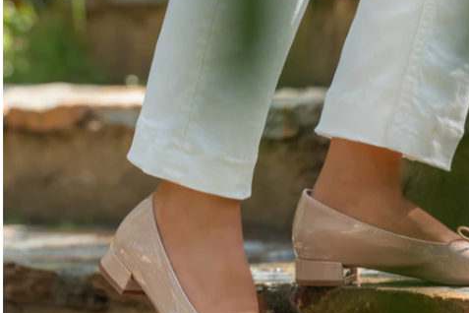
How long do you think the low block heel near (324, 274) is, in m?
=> 0.06 m
